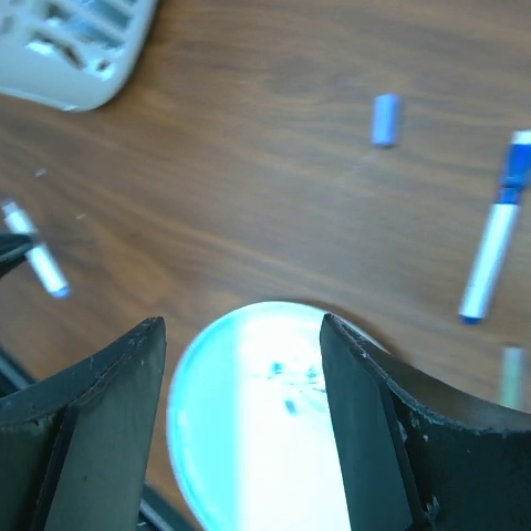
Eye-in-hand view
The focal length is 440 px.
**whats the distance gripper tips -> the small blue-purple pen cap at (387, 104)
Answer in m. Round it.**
0.20 m.

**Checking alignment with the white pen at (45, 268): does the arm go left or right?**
Left, judging by the image.

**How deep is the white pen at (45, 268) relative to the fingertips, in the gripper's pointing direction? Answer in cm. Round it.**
Looks like 16 cm.

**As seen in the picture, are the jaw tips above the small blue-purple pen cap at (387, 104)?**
No.

